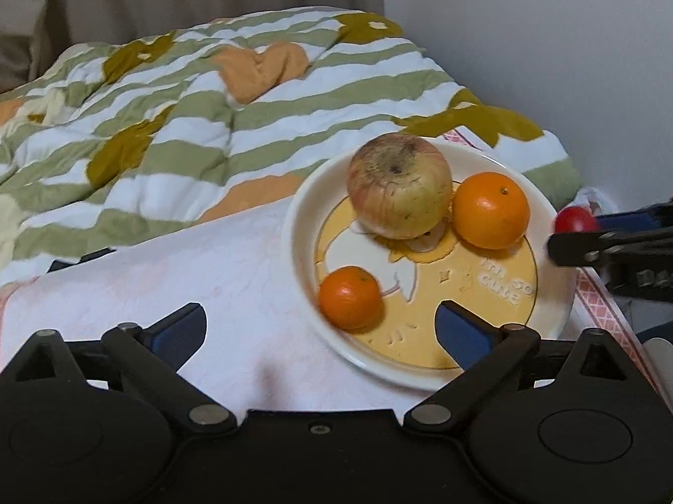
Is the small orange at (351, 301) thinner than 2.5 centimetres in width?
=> No.
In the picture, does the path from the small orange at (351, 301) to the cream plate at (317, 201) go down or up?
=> Up.
